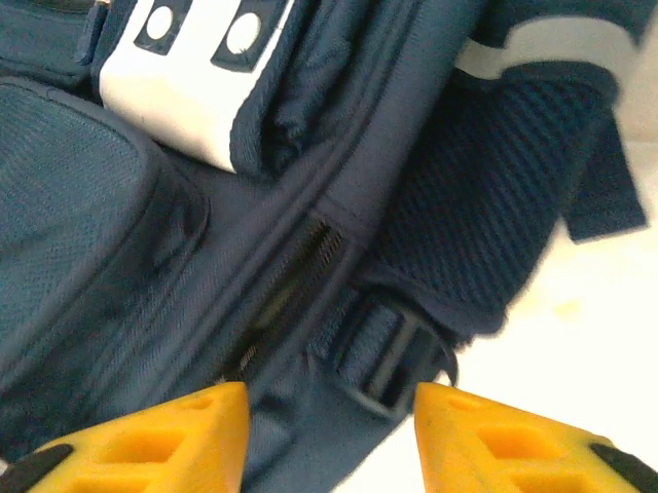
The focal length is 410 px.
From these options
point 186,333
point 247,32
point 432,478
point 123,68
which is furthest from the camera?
point 123,68

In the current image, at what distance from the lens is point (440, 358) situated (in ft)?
0.41

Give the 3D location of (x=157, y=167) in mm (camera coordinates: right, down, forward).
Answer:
(-47, -23, 111)

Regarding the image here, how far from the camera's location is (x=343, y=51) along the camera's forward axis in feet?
0.38

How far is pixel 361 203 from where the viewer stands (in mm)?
117

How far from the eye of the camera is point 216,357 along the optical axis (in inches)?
4.44

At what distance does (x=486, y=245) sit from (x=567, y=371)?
8.8 centimetres

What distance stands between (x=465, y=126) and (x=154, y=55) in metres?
0.12

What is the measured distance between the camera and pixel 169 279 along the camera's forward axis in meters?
0.11

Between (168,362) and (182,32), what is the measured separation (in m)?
0.12

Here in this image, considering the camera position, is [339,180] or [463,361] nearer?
[339,180]

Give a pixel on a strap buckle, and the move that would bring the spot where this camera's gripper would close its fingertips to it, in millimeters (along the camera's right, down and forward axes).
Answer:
(396, 354), offset (19, -4, 28)

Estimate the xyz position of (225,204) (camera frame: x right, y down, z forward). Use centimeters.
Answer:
(-3.2, -1.4, 12.4)

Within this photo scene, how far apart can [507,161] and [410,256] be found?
38mm

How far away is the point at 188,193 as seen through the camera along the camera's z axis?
0.390 feet

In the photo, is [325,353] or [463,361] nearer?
[325,353]

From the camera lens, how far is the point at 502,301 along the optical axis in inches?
4.47

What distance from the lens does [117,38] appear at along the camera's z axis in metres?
0.18
